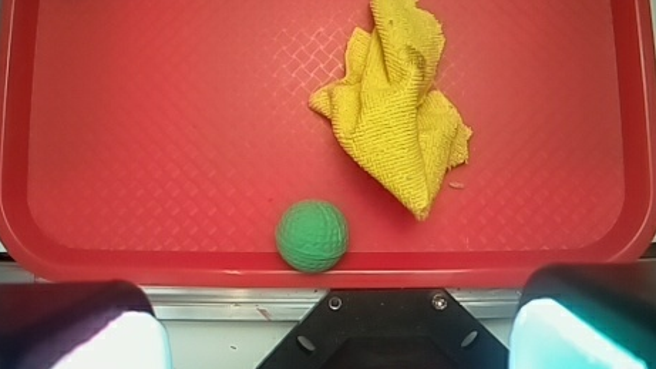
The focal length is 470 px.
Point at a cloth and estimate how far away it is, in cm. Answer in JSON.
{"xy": [396, 126], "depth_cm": 24.4}
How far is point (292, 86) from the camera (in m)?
0.283
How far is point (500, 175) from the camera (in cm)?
27.5
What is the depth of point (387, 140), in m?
0.244
